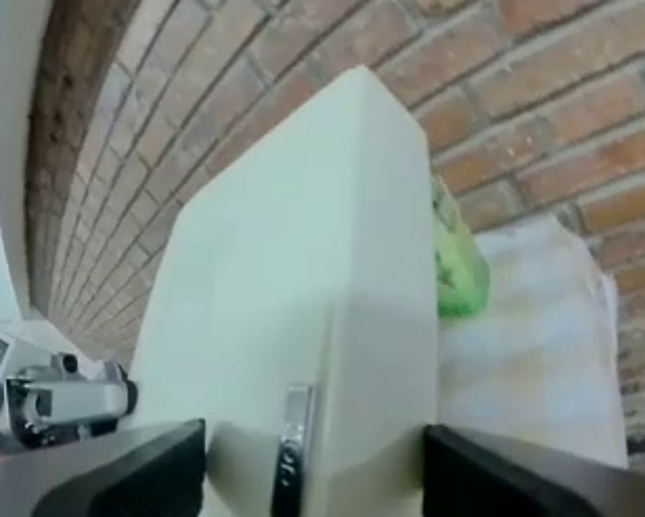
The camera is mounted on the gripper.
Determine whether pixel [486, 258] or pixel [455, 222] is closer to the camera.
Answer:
pixel [455, 222]
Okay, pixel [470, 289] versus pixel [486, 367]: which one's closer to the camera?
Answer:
pixel [486, 367]
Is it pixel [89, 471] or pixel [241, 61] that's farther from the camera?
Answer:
pixel [241, 61]
